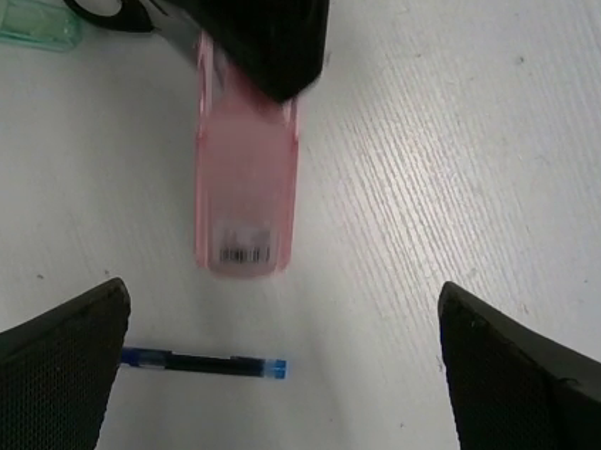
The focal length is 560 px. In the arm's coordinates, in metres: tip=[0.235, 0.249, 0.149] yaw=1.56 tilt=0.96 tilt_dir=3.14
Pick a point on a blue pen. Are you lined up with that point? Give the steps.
Blue pen: at (138, 358)
Spot straight below the gripper: (295, 283)
Offset right in the image ≈ -0.079 m
Offset up in the image ≈ -0.039 m
Image right, in the arm's axes = (cos(yaw), sin(yaw)) = (cos(1.56), sin(1.56)) = (0.011, 1.000)
Image up, in the arm's axes = (-sin(yaw), cos(yaw)) = (-1.000, 0.011)
Move = offset right × image right + offset up × image up = -0.079 × (0.011, 1.000) + (-0.039) × (-1.000, 0.011) = (0.038, -0.079) m
New position = tip + move = (0.235, 0.249) + (0.038, -0.079) = (0.273, 0.170) m
Length of the move = √(0.038² + (-0.079)²) = 0.088 m
Lined up (within 0.02 m)? 0.088 ≥ 0.02, so no
